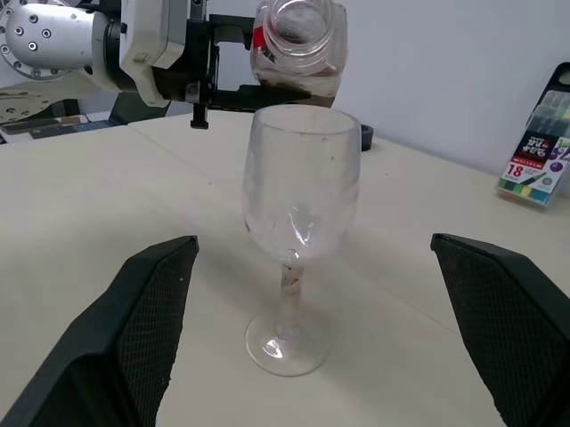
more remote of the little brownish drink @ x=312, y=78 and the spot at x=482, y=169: the spot at x=482, y=169
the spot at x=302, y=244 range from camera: 21.5 centimeters
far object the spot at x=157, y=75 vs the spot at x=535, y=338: the spot at x=157, y=75
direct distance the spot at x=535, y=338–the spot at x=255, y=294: 27.3 centimeters
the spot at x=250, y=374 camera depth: 25.2 centimeters
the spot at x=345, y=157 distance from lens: 19.8 centimeters
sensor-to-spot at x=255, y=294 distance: 32.2 centimeters
